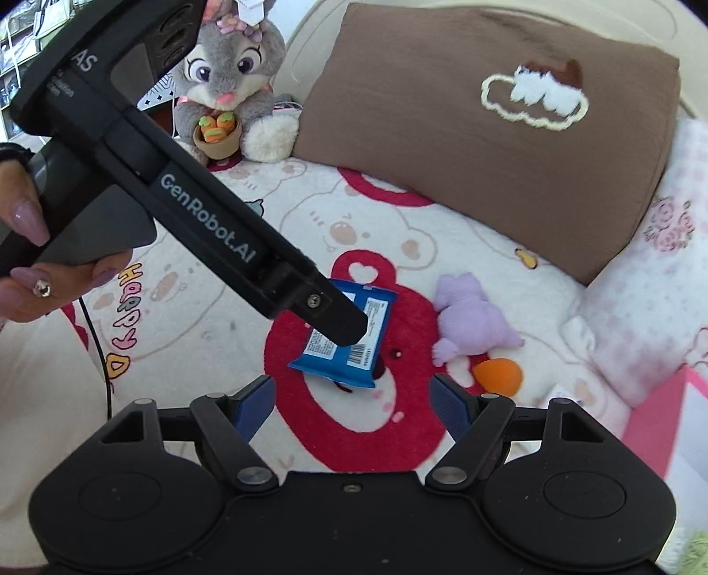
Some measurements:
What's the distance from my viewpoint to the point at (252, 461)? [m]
0.061m from the camera.
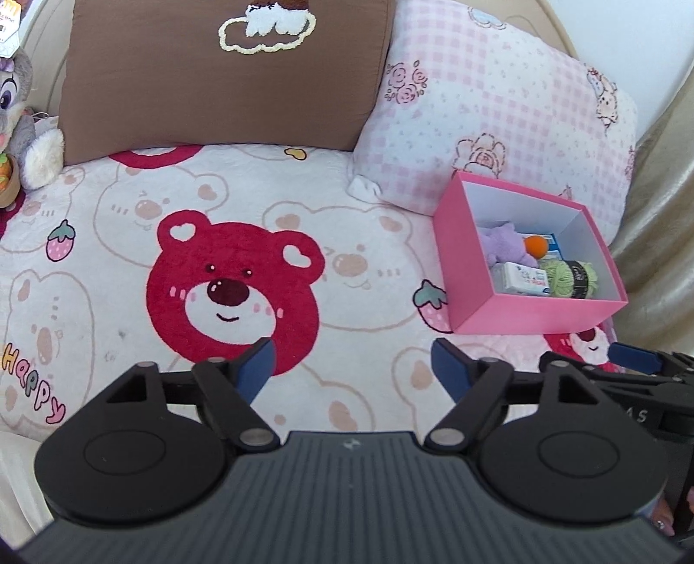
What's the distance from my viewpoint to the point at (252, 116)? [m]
0.478m from the camera.
